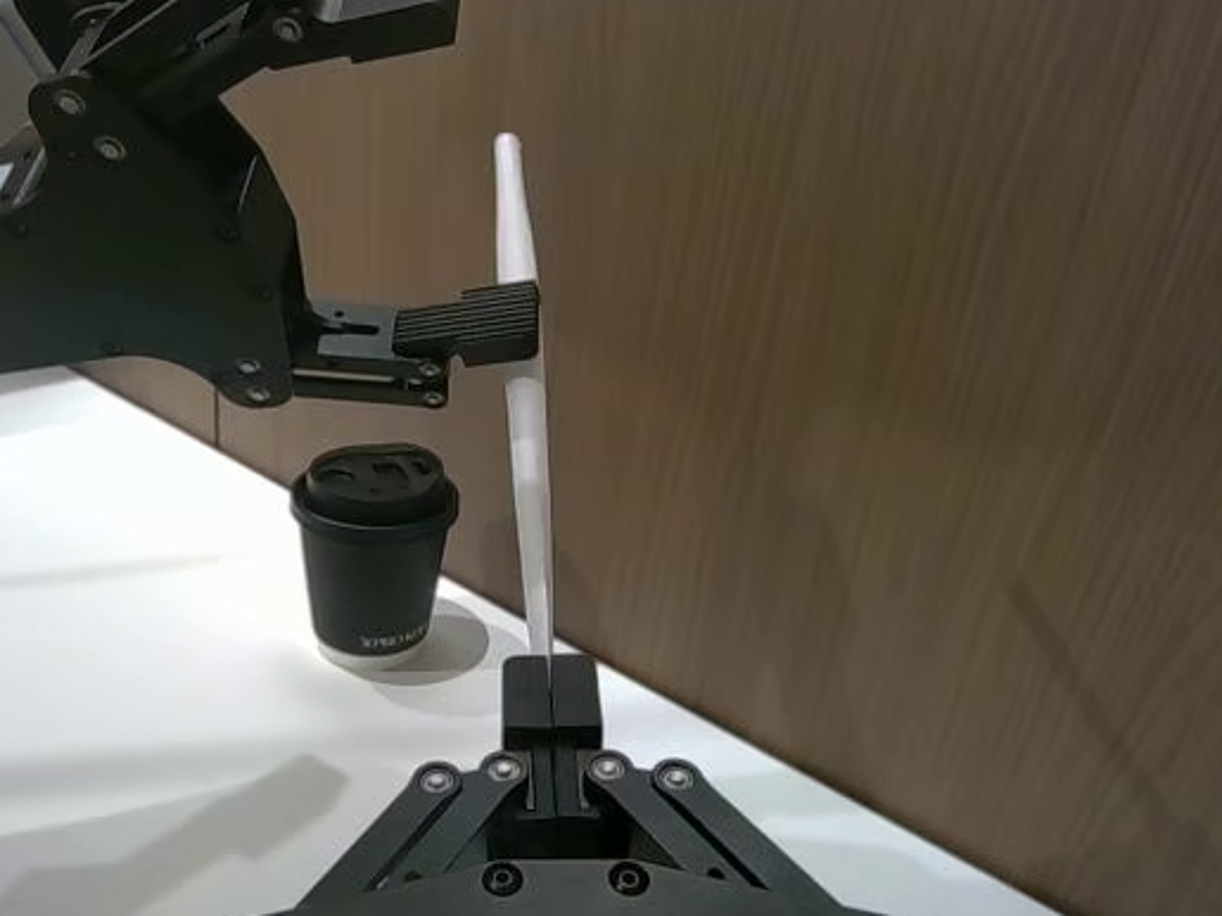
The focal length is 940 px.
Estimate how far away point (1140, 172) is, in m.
0.31
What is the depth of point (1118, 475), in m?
0.34
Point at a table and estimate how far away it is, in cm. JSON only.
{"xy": [10, 618], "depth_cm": 52.0}
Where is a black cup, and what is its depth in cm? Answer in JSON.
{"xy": [373, 558], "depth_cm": 46.6}
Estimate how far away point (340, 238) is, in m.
0.59
